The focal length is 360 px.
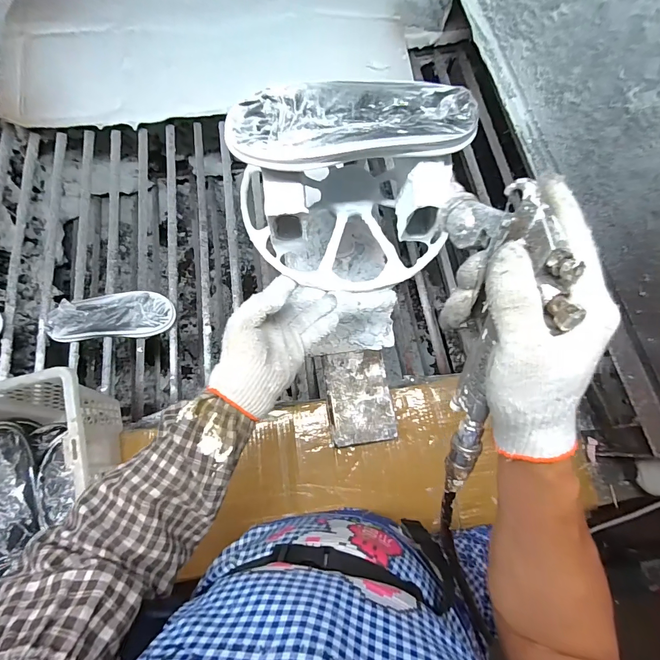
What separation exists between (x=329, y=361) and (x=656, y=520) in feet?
4.082

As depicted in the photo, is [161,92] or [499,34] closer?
[499,34]

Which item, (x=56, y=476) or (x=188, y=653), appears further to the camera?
(x=56, y=476)

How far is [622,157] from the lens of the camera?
1.635ft

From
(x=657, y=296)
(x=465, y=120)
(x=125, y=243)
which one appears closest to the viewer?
(x=465, y=120)

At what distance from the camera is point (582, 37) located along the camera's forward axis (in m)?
0.530

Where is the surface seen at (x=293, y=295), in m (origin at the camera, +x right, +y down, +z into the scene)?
(-0.046, -0.043, 0.443)

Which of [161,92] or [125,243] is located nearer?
[161,92]

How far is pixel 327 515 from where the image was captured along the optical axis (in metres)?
0.415

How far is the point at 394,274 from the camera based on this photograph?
449mm

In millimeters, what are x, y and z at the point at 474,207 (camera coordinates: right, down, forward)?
(104, -89, 258)

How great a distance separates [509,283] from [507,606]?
0.273 m

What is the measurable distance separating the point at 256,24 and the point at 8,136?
687 millimetres

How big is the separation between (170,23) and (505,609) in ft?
4.374

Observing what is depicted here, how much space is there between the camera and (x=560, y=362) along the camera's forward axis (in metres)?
0.207

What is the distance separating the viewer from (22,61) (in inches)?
33.83

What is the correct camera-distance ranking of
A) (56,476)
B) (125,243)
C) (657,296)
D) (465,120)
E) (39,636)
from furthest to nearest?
(125,243)
(56,476)
(657,296)
(465,120)
(39,636)

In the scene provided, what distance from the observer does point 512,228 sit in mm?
228

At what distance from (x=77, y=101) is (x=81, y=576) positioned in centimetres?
104.5

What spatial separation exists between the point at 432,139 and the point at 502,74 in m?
0.533

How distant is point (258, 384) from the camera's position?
14.46 inches

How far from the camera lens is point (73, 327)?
2.321ft

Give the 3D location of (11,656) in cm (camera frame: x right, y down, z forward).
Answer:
(-19.0, 19.5, 21.7)
